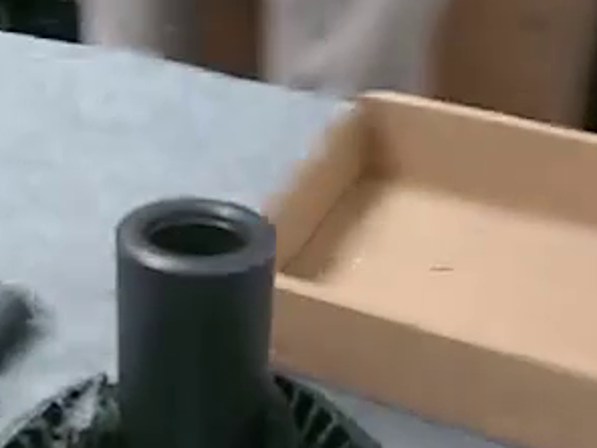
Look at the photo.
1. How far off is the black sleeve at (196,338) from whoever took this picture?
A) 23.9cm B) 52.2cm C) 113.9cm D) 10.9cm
D
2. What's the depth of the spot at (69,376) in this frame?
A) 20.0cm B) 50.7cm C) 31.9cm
C
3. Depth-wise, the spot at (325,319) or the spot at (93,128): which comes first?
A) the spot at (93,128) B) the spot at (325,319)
B
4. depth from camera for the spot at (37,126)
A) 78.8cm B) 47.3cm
B
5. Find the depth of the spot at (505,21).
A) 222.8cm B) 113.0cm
B
